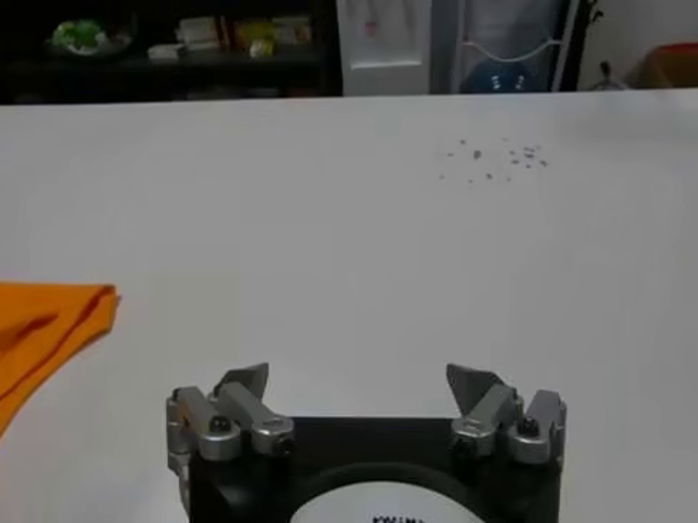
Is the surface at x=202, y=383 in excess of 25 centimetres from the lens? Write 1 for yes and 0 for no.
1
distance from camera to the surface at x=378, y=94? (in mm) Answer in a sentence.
The estimated depth of the surface at x=378, y=94 from the camera is 1656 millimetres.
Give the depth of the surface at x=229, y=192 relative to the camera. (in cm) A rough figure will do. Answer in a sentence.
Along the camera's viewing axis, the surface at x=229, y=192 is 51 centimetres out.
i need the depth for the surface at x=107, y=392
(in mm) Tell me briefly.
The surface at x=107, y=392 is at a depth of 338 millimetres.
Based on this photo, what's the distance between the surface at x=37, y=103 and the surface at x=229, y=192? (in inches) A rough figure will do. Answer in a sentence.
Measured in 3D, the distance from the surface at x=37, y=103 to the surface at x=229, y=192 is 86 inches.
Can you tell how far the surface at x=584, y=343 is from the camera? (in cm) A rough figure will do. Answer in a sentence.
The range from the camera to the surface at x=584, y=343 is 34 centimetres.
